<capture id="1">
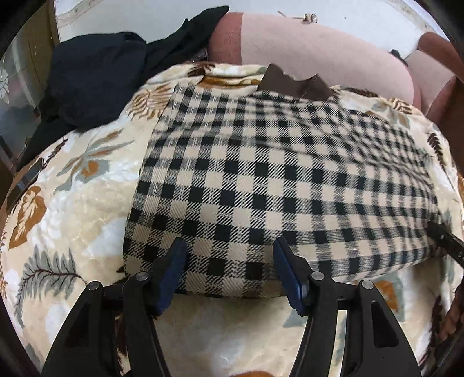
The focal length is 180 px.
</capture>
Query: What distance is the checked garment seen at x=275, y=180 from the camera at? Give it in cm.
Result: approximately 14.9 cm
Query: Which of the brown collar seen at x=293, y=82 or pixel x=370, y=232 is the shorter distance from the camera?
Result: pixel x=370, y=232
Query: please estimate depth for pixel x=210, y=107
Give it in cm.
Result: approximately 22.5 cm
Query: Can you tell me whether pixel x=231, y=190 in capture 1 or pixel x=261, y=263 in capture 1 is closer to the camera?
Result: pixel x=261, y=263 in capture 1
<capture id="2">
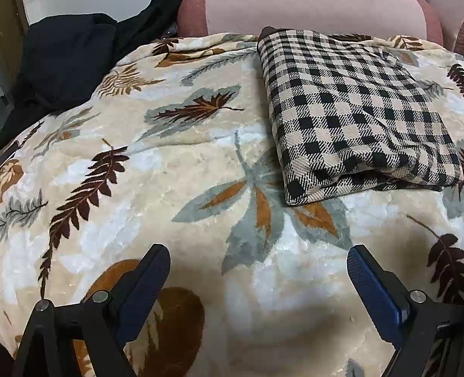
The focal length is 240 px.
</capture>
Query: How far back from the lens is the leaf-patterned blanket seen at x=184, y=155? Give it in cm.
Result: approximately 25.6 cm
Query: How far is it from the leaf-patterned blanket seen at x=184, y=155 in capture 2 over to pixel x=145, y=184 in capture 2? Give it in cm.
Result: approximately 5.4 cm
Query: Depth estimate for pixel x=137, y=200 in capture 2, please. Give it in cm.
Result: approximately 22.6 cm
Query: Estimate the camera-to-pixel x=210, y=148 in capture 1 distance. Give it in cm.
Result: approximately 16.5 cm
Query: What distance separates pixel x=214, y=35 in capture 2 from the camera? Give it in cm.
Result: approximately 50.5 cm
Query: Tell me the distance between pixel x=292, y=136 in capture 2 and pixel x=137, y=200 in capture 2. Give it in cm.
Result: approximately 16.1 cm
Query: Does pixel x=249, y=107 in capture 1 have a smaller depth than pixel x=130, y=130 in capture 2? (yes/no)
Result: yes
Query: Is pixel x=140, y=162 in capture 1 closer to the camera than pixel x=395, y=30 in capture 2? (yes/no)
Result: yes
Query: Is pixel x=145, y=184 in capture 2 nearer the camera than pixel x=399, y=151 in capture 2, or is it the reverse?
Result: pixel x=399, y=151 in capture 2
